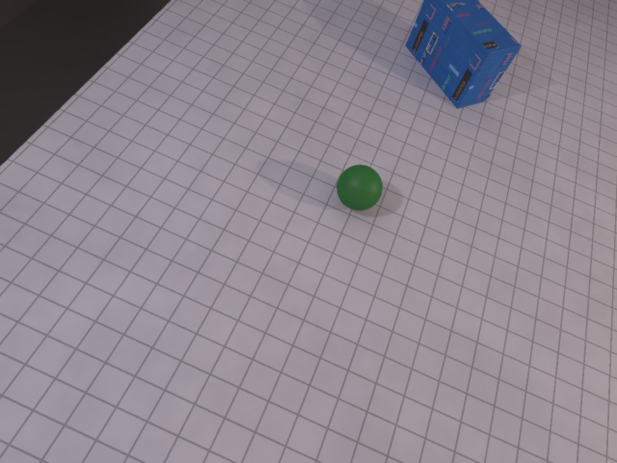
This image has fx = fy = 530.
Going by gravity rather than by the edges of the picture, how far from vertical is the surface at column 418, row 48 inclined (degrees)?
0

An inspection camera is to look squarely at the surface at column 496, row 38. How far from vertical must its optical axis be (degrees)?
0

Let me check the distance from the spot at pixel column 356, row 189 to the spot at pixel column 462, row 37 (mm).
256

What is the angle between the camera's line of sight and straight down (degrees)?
35

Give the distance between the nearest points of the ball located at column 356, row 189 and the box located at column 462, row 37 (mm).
193

